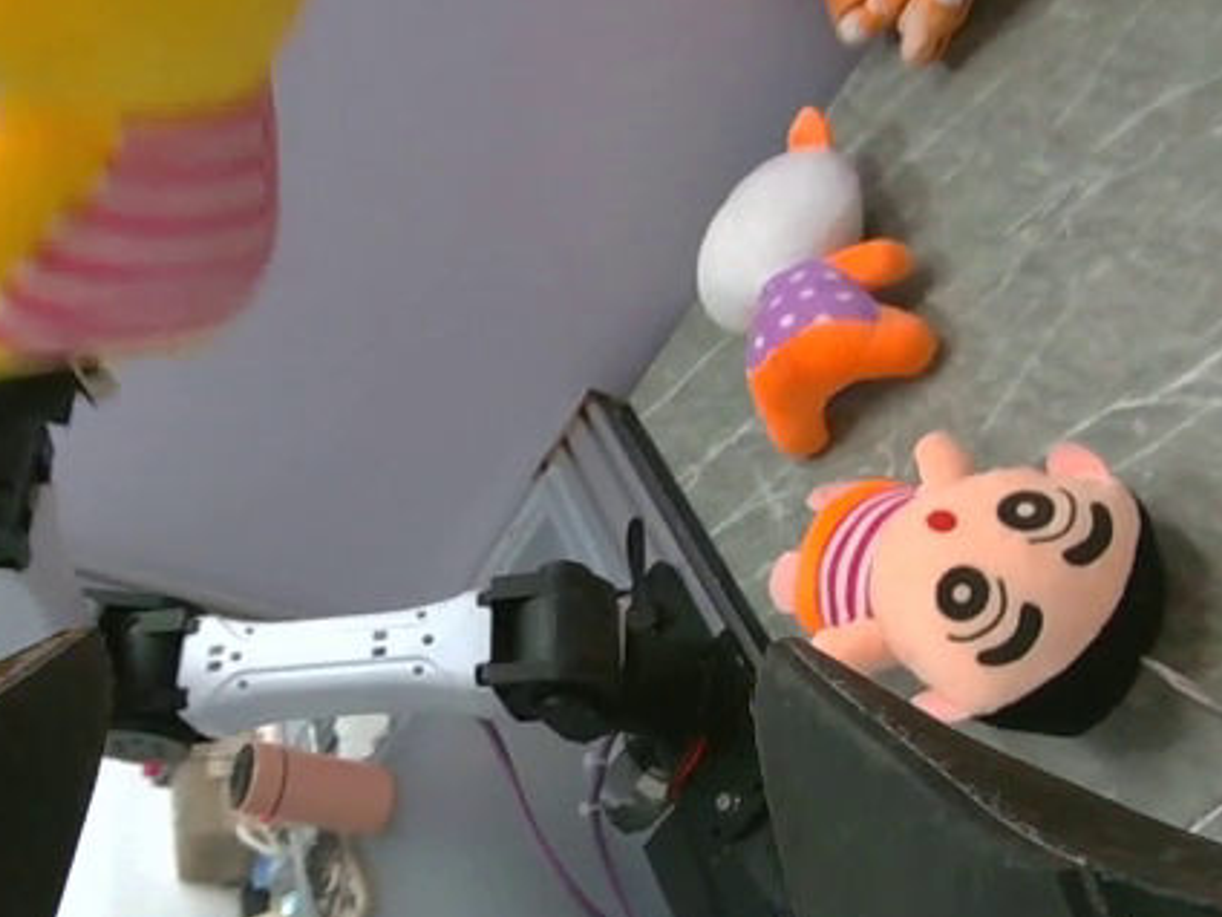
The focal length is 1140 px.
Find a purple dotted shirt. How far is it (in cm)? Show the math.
Location: (811, 292)
Edge pixels: (753, 326), (859, 283)
Span in the image = sqrt((859 - 753)^2 + (326 - 283)^2) = 114 px
Physical span: about 6.1 cm
Distance from the camera = focal length * physical span / span in the image = 1140 * 6.1 / 114 = 61.0 cm
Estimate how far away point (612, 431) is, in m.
0.873
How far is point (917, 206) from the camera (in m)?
0.662
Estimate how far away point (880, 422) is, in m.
0.640
